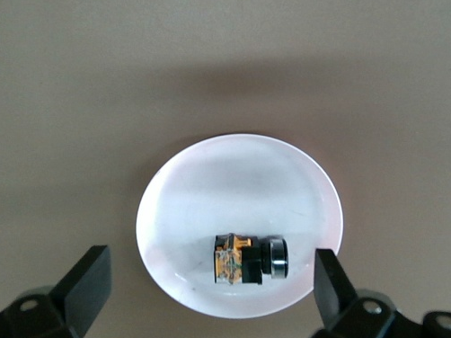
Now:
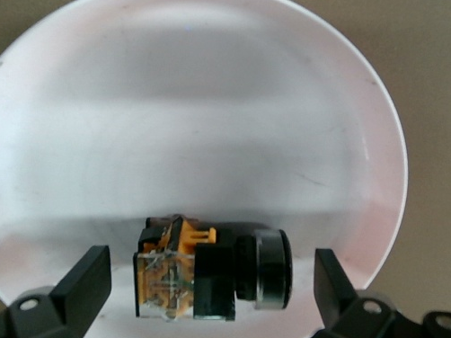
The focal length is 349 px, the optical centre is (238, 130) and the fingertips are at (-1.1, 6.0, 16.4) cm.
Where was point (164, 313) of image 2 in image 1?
[228, 281]
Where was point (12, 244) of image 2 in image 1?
[155, 249]
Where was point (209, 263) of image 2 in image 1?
[248, 255]
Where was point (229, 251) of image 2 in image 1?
[257, 249]
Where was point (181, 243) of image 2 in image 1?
[234, 246]
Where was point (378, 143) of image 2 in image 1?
[327, 194]
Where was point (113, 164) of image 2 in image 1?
[200, 210]
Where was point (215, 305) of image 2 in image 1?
[251, 276]
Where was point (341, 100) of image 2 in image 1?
[307, 174]
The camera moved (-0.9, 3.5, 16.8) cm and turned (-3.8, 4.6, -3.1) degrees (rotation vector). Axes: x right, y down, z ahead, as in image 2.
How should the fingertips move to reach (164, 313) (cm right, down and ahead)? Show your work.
Match in image 1: (228, 281)
Lens distortion: small
Corrected for the turn = (228, 281) rotated by (3.8, -4.6, 3.1) degrees = (193, 254)
Shift in y = 254 - 313 = -59 px
Pixels from centre = 254 - 130 = 124 px
Depth = (focal length × move down - pixels from centre × move ahead) / shift = (349 × 3.5 - 124 × 16.8) / (-59) = (1221.5 - 2083.2) / (-59) = -861.7 / (-59) = 14.6 cm
Right of the camera = (x - centre x) × depth / focal length = (164 - 238) × 14.6 / 349 = -3.1 cm
Down from the camera = (y - centre y) × depth / focal length = (313 - 130) × 14.6 / 349 = 7.7 cm
Offset = (right, down, depth) - fingertips = (-3.1, 7.7, 14.6) - (-1.1, 6.0, 16.4) = (-2.0, 1.7, -1.8) cm
Is that point where the fingertips would close? maybe
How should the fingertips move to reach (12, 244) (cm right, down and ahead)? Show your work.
Match in image 1: (155, 249)
Lens distortion: small
Corrected for the turn = (155, 249) rotated by (3.8, -4.6, 3.1) degrees = (121, 221)
Shift in x = 121 - 12 = 109 px
Pixels from centre = 121 - 238 = -117 px
Depth = (focal length × move right - pixels from centre × move ahead) / shift = (349 × (-0.9) - (-117) × 16.8) / 109 = (-314.1 - (-1965.6)) / 109 = 1651.5 / 109 = 15.2 cm
Right of the camera ≈ -10.0 cm
Down from the camera ≈ 5.0 cm
Offset = (right, down, depth) - fingertips = (-10.0, 5.0, 15.2) - (-1.1, 6.0, 16.4) = (-8.9, -1.0, -1.2) cm
Is that point where the fingertips would close? no
